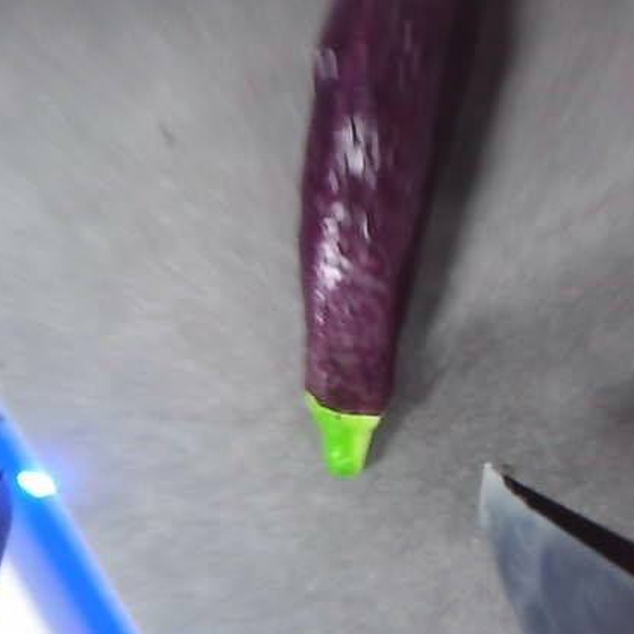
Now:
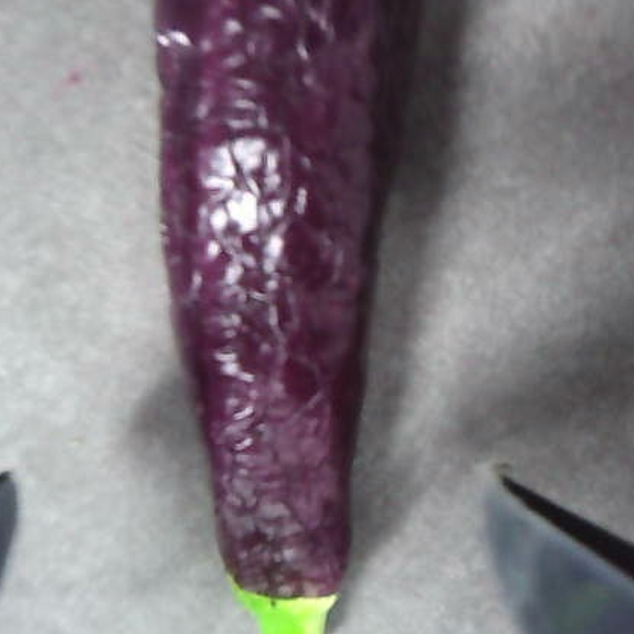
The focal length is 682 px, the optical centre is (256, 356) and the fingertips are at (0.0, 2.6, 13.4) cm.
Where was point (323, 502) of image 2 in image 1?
[378, 350]
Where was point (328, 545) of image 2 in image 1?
[378, 381]
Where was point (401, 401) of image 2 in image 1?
[436, 308]
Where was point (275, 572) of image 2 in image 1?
[340, 392]
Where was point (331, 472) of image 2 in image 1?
[385, 329]
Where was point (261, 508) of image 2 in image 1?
[338, 347]
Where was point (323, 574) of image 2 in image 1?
[373, 400]
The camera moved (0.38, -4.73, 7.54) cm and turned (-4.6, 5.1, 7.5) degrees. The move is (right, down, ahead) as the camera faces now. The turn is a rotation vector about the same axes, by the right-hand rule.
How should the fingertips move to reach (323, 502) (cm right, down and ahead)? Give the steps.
Same point in image 1: (378, 350)
Lens distortion: small
With the camera's turn undone = (378, 350) rotated by (4.6, -5.1, -7.5) degrees = (311, 284)
Parallax in y = 284 - 502 = -218 px
Pixels from centre = 284 - 356 = -72 px
Depth = (focal length * move down - pixels from centre * move ahead) / parallax = (682 * (-4.73) - (-72) * 7.54) / (-218) = (-3225.86 - (-542.88)) / (-218) = -2682.98 / (-218) = 12.3 cm
Right of the camera = (x - centre x) * depth / focal length = (323 - 256) * 12.3 / 682 = 1.2 cm
Down from the camera = (y - centre y) * depth / focal length = (502 - 356) * 12.3 / 682 = 2.6 cm
From the fingertips = (right, down, depth) - fingertips = (1.2, 2.6, 12.3) - (0.0, 2.6, 13.4) = (1.2, 0.0, -1.1) cm
If I closed now, would that point be between the fingertips? yes
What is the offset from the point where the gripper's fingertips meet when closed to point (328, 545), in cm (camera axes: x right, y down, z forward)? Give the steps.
Same point in image 1: (378, 381)
Lens distortion: small
With the camera's turn undone = (378, 381) rotated by (4.6, -5.1, -7.5) degrees = (315, 314)
Parallax in y = 314 - 545 = -231 px
Pixels from centre = 314 - 356 = -42 px
Depth = (focal length * move down - pixels from centre * move ahead) / parallax = (682 * (-4.73) - (-42) * 7.54) / (-231) = (-3225.86 - (-316.68)) / (-231) = -2909.18 / (-231) = 12.6 cm
Right of the camera = (x - centre x) * depth / focal length = (328 - 256) * 12.6 / 682 = 1.3 cm
Down from the camera = (y - centre y) * depth / focal length = (545 - 356) * 12.6 / 682 = 3.5 cm
From the fingertips = (right, down, depth) - fingertips = (1.3, 3.5, 12.6) - (0.0, 2.6, 13.4) = (1.3, 0.9, -0.8) cm
If I closed now, would that point be between the fingertips? yes
